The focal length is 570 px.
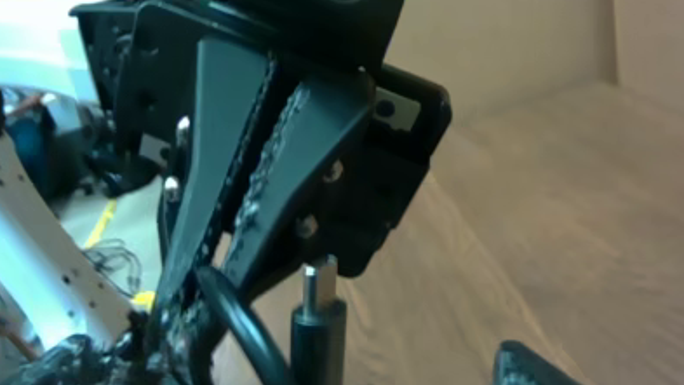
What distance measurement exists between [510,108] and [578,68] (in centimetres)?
14.7

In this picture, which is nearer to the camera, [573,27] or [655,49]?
[655,49]

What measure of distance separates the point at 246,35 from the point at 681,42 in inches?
33.88

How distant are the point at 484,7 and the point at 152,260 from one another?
2.114 meters

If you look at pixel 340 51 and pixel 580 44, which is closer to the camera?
pixel 340 51

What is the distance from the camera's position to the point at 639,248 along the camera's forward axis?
0.642m

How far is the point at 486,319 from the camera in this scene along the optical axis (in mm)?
612

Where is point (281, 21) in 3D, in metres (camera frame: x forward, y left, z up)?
(0.162, 0.018, 0.050)

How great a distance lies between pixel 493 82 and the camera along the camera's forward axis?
1047 mm

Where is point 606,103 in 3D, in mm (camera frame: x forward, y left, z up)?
(968, -442, 150)

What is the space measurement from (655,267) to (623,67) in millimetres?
501

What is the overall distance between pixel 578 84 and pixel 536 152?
26.0 cm

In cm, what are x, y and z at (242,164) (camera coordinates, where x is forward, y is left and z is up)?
(13.5, 2.4, 0.7)

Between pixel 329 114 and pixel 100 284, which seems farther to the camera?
pixel 100 284

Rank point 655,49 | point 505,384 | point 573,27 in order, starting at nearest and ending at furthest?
point 505,384, point 655,49, point 573,27

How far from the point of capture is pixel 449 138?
40.30 inches

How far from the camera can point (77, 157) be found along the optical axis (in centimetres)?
329.7

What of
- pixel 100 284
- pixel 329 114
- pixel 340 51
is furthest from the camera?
pixel 100 284

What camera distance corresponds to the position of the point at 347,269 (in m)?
0.193

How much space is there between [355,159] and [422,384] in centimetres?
43.2

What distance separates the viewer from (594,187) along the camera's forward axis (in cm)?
76.4

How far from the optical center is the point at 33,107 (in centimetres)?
292.4

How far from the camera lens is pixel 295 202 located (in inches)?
5.07
